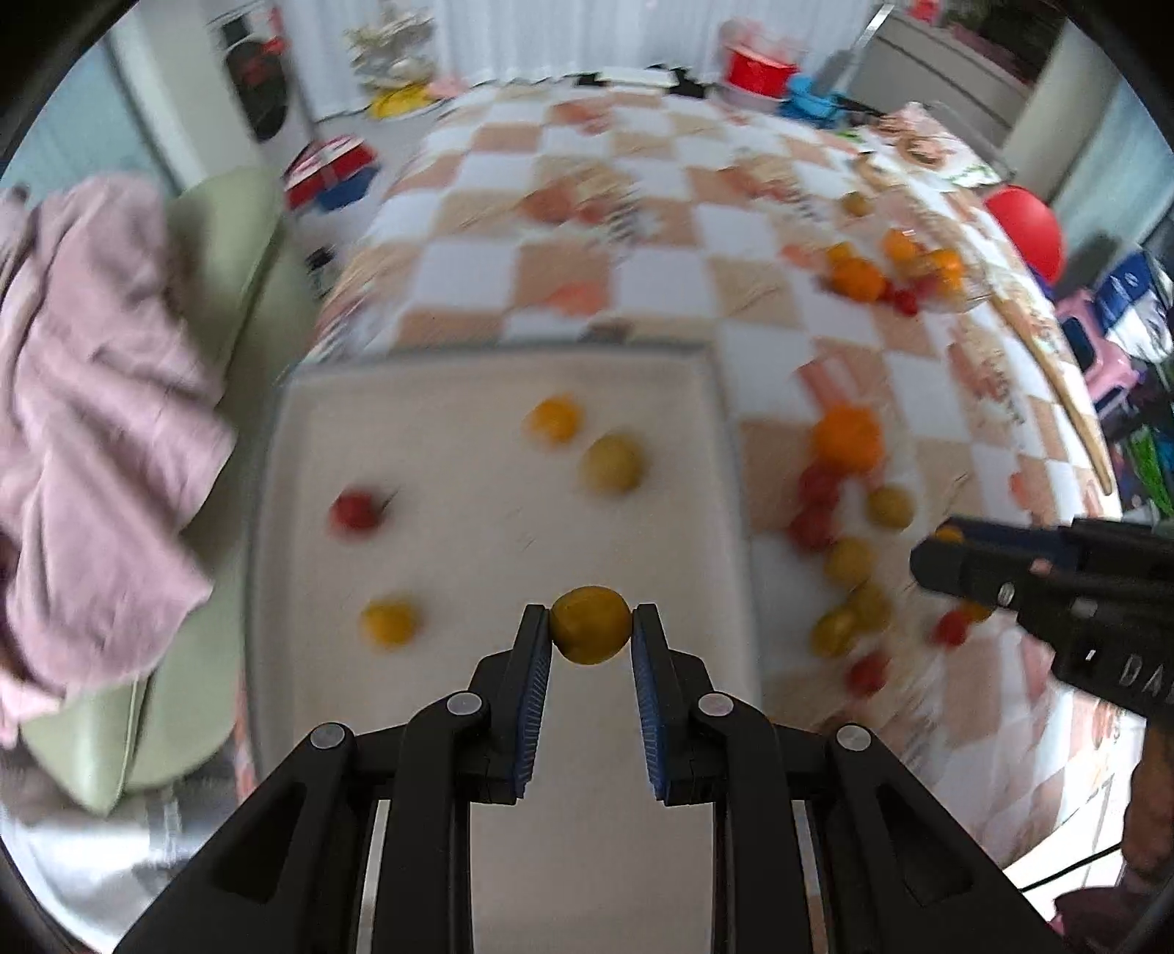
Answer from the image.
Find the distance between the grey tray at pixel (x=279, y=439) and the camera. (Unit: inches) 7.0 inches.
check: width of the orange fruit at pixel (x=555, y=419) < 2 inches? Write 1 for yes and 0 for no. 1
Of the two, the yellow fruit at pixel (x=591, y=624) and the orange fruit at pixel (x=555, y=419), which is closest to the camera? The yellow fruit.
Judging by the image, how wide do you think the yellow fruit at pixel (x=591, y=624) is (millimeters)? 22 millimeters.
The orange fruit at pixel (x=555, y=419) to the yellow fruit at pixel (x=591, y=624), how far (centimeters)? 11.0 centimeters.
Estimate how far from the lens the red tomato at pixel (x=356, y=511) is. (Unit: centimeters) 17.5 centimeters.
